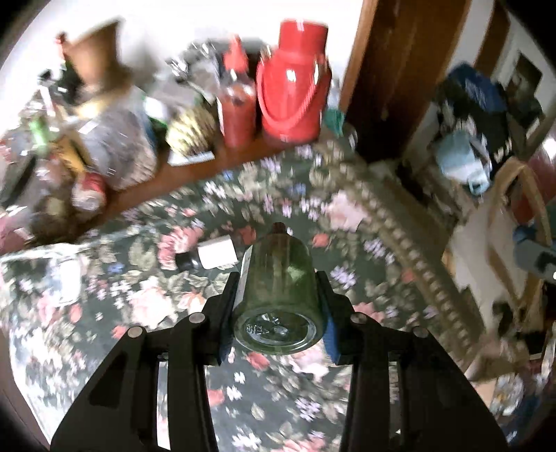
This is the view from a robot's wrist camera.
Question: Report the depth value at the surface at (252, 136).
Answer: 12.4 in.

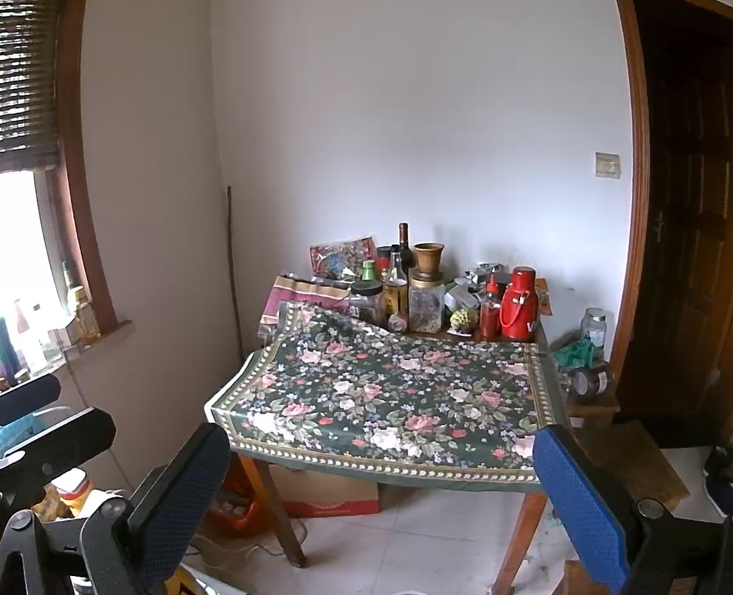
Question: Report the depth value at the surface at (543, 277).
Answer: 47.6 in.

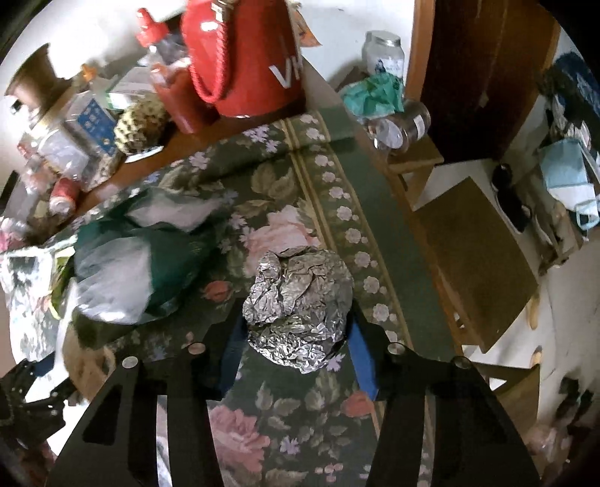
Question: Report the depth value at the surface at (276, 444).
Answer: 4.4 in.

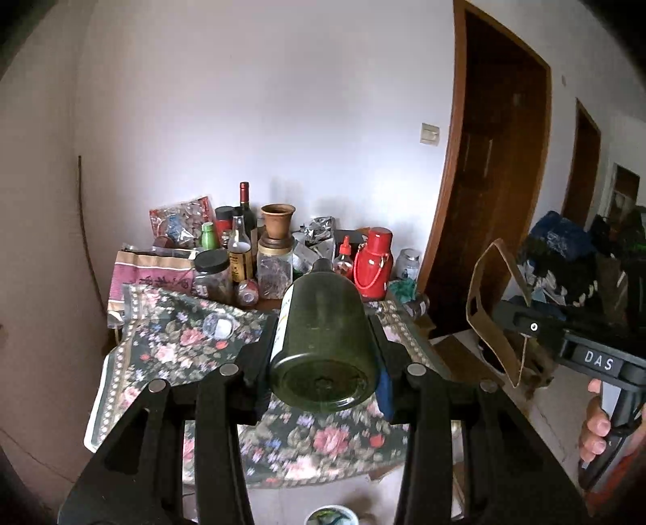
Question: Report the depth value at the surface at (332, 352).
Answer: 3.2 in.

